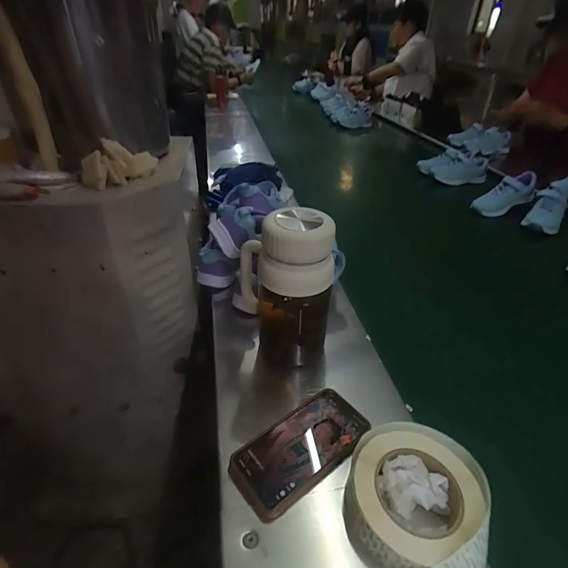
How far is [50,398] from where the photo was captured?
74.4cm

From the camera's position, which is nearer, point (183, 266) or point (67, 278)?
point (67, 278)

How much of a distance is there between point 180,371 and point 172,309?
177 millimetres

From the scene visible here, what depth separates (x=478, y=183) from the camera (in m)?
1.200

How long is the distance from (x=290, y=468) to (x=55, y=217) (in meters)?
0.467

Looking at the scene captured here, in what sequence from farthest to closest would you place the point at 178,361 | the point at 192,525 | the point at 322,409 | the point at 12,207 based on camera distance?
the point at 192,525, the point at 178,361, the point at 12,207, the point at 322,409

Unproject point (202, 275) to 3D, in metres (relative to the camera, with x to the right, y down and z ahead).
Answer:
(-0.147, -0.015, 0.639)

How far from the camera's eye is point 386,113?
1.762 m

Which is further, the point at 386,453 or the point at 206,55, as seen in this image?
the point at 206,55

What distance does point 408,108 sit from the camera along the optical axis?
5.658ft

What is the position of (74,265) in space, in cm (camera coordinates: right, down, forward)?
(-33.6, -3.0, 57.0)

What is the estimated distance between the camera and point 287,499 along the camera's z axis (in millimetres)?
358

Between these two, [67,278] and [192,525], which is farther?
[192,525]

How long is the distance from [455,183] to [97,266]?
1.110 meters

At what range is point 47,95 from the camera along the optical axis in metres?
0.638

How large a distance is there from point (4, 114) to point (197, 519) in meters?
1.038

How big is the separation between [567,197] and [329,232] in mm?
955

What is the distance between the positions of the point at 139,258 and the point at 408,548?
0.548 meters

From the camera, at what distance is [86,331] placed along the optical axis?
26.00 inches

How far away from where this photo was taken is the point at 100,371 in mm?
724

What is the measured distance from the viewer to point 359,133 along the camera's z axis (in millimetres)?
1764

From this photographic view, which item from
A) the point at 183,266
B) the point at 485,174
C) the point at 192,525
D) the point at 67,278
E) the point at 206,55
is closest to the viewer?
the point at 67,278

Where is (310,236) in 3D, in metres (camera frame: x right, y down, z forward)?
(0.030, -0.054, 0.400)
